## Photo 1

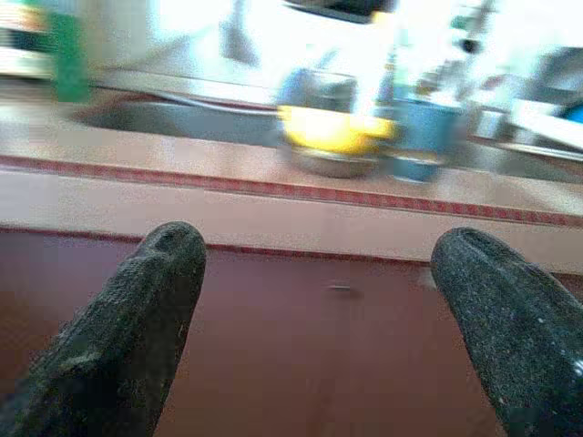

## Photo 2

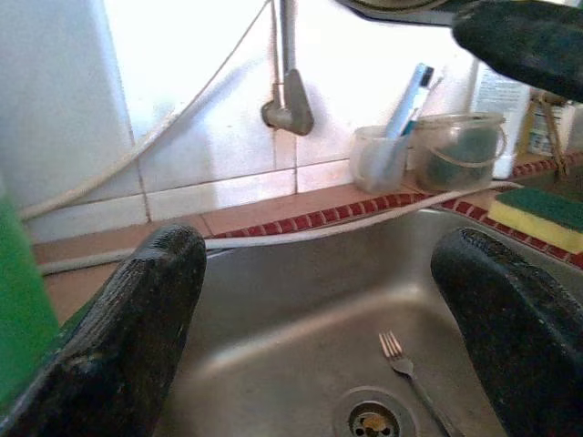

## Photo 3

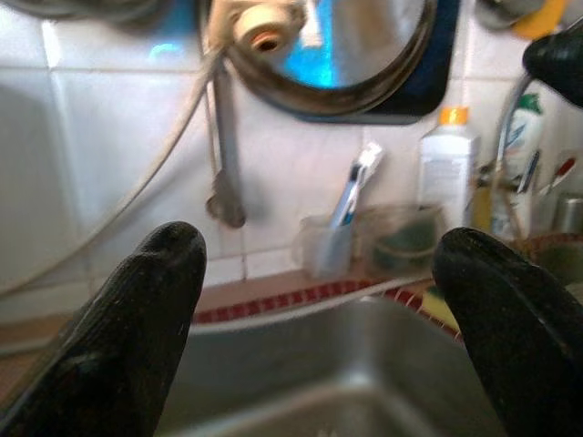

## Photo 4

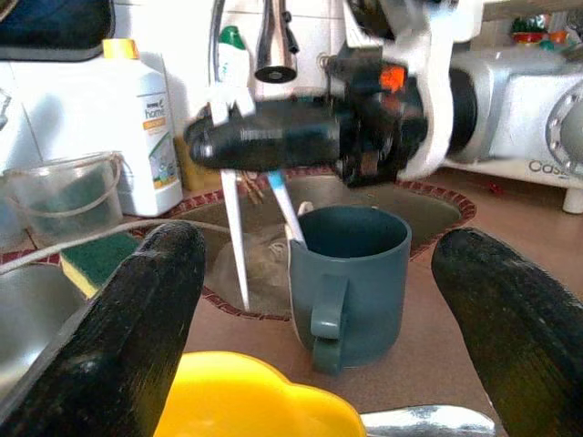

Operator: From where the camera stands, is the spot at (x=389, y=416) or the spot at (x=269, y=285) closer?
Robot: The spot at (x=389, y=416)
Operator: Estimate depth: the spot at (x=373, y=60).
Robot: 7.1 inches
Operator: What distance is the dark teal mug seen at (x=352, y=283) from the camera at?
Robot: 8.3 inches
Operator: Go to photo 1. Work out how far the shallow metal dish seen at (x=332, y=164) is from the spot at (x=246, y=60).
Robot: 21.1 inches
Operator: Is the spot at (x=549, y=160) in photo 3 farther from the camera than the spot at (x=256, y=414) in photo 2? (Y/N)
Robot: Y
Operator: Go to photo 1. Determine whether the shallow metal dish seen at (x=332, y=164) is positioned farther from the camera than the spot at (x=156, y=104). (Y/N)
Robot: N
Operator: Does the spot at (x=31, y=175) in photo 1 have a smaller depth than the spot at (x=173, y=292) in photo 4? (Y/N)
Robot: N
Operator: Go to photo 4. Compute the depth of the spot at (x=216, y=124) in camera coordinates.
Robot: 6.5 inches
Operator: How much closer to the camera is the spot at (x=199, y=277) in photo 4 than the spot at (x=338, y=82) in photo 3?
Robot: 12.8 inches
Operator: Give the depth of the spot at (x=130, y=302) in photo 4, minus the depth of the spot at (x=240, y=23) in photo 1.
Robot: -29.5 inches
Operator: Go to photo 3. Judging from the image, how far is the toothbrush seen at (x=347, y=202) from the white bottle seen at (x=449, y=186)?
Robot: 6.1 inches
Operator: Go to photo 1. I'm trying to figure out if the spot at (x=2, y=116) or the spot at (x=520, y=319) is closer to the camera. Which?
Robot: The spot at (x=520, y=319)
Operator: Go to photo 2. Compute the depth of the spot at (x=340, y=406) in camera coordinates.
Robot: 15.2 inches
